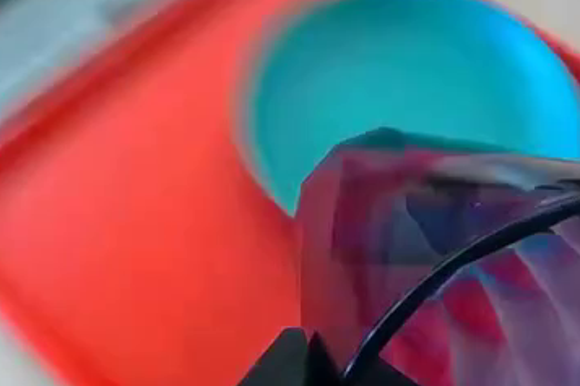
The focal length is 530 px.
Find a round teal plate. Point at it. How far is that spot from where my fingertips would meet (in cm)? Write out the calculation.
Where the fingertips would meet: pixel (314, 352), depth: about 11.0 cm
Round teal plate: pixel (403, 57), depth: about 42.7 cm
Forward = object depth - fingertip depth = 42.7 - 11.0 = 31.7 cm
Right of the fingertips: about 10.2 cm
Down from the fingertips: about -18.4 cm
Distance = sqrt(forward^2 + right^2 + down^2) = sqrt(31.7^2 + 10.2^2 + (-18.4)^2) = 38.0 cm
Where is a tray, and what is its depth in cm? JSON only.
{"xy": [116, 232], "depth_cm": 39.2}
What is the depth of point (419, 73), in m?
0.42
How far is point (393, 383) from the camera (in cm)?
7.9
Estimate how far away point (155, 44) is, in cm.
44.1
